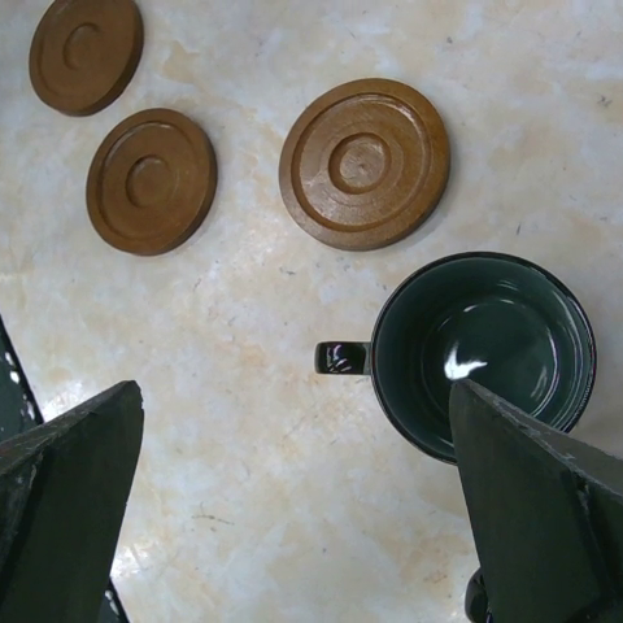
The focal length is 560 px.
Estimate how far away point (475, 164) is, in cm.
33.6
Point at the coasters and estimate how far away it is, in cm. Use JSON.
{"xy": [365, 162], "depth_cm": 35.3}
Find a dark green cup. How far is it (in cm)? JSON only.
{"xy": [483, 340], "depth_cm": 30.6}
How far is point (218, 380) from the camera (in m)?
0.383
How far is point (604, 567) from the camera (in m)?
0.074
